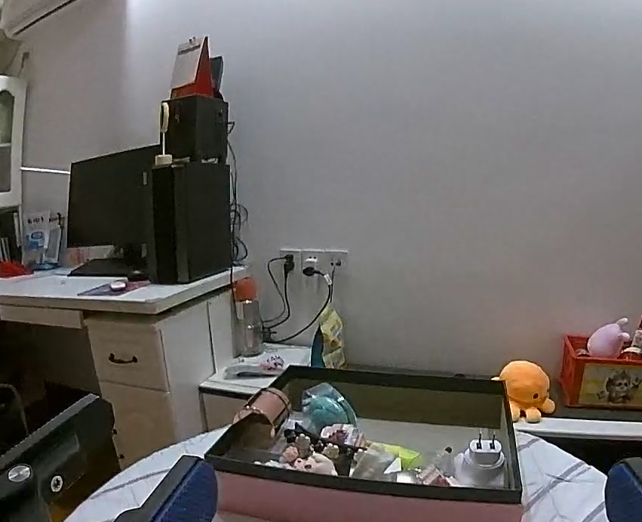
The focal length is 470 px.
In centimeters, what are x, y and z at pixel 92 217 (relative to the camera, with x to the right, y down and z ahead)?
(-91.0, -19.5, 168.9)

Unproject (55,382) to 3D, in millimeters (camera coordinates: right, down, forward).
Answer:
(-1521, 600, 2249)

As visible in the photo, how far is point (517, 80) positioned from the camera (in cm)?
127.8

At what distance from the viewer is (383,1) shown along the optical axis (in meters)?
1.38

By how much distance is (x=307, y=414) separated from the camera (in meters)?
0.50

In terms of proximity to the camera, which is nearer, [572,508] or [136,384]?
[572,508]

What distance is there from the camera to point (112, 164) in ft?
5.35

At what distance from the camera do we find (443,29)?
133.2 centimetres

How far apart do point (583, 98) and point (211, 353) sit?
1.40 meters

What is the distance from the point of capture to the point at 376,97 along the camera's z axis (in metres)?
1.43

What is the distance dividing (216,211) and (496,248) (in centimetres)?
89.4

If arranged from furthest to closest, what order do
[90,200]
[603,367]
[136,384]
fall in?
1. [90,200]
2. [136,384]
3. [603,367]

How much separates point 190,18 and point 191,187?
804 mm

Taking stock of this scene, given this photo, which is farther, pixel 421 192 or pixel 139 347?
pixel 421 192

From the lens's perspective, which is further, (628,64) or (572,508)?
(628,64)

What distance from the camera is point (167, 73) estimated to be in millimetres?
1697

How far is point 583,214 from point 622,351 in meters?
0.44

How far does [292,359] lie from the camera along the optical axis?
4.826 ft

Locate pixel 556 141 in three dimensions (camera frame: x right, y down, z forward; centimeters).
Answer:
(69.4, -38.7, 126.2)

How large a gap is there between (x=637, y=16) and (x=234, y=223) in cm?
155.7

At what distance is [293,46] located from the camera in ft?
4.94

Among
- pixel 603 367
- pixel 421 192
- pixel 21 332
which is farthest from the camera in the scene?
pixel 21 332

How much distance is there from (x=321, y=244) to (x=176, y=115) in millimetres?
644
